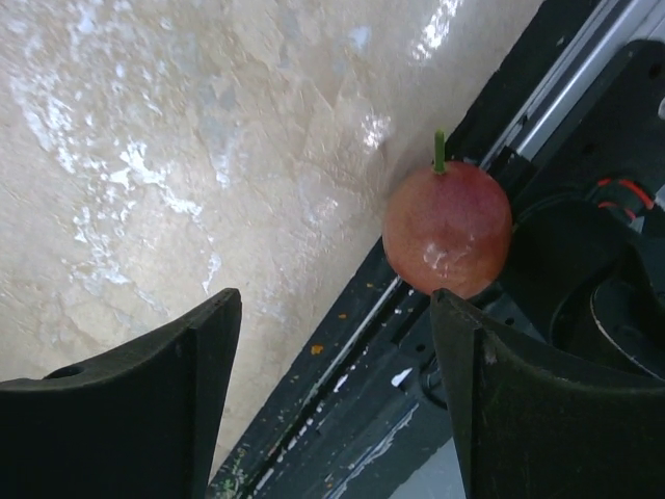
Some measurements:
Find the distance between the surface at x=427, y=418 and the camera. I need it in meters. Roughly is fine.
0.30
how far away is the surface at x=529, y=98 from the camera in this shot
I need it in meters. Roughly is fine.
0.20
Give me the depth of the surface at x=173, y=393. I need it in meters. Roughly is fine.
0.09
